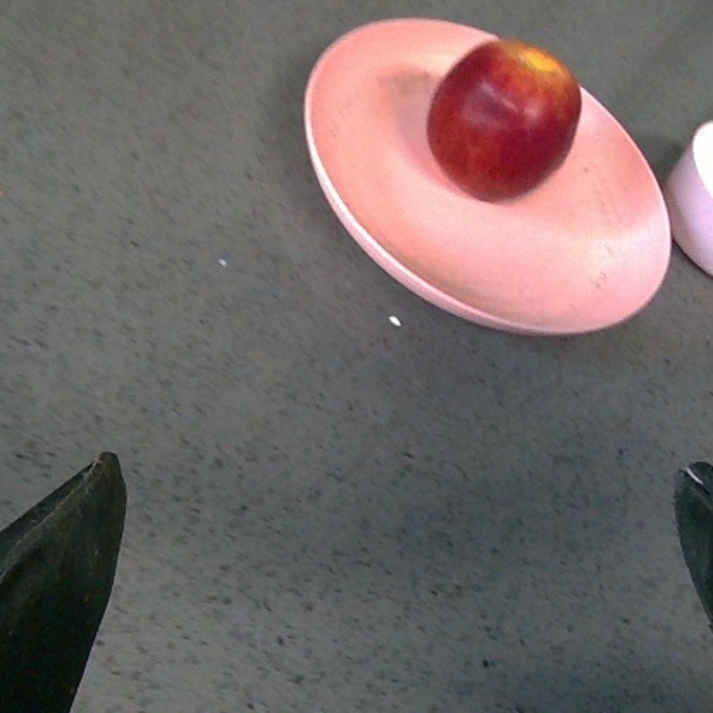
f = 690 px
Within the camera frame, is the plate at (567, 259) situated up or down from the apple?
down
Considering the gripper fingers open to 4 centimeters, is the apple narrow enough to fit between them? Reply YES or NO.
NO
